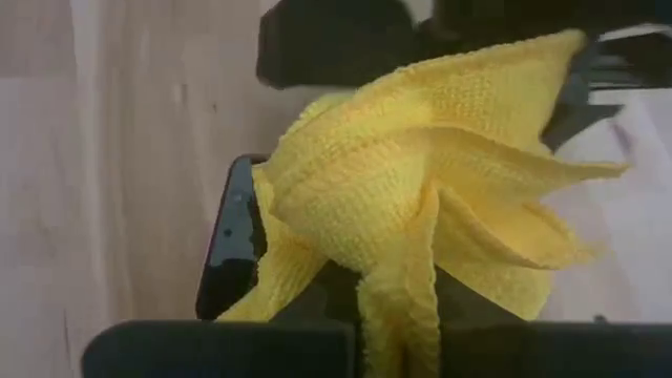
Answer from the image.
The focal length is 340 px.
How far is the spot at pixel (125,301) from where the picture was taken? (in mm) Format: JSON
Answer:
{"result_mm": 129}
Tell me the distance between the spot at pixel (125,301) and the spot at pixel (319,54). (in mm) Format: JSON
Answer:
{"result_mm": 115}
Is the spot at pixel (281,27) farther from the camera than the spot at pixel (47,92)? Format: JSON
Answer:
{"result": false}
Which is farther away in this picture, the spot at pixel (384,159) or the spot at pixel (173,209)? Format: JSON
Answer:
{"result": "spot at pixel (173,209)"}
What is the distance between the camera and the spot at pixel (139,121)? (in mm) Format: JSON
Answer:
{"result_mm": 149}
At what distance from the camera does the spot at pixel (319,54) appear? (in mm) Format: JSON
Answer:
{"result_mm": 102}
